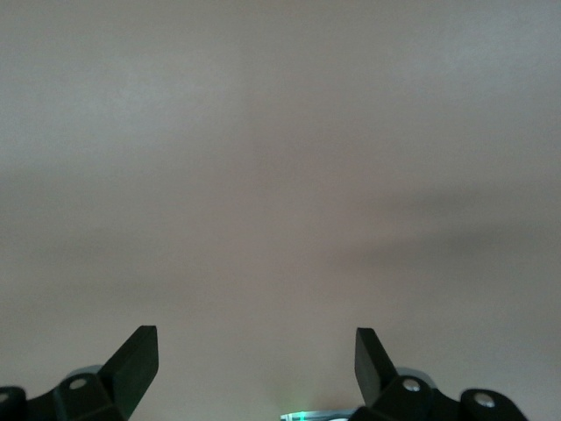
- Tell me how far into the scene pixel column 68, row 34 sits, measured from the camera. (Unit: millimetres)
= 488
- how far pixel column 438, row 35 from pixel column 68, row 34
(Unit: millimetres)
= 530
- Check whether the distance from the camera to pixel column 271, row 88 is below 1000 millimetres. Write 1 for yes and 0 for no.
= 1
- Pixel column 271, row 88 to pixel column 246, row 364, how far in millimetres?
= 469
